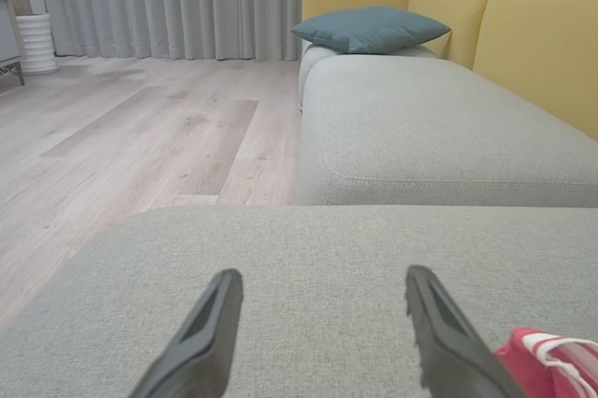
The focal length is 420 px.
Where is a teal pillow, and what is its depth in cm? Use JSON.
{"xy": [377, 29], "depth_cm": 157.1}
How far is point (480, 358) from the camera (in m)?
0.08
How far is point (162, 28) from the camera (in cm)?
338.2
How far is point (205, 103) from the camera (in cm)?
225.9
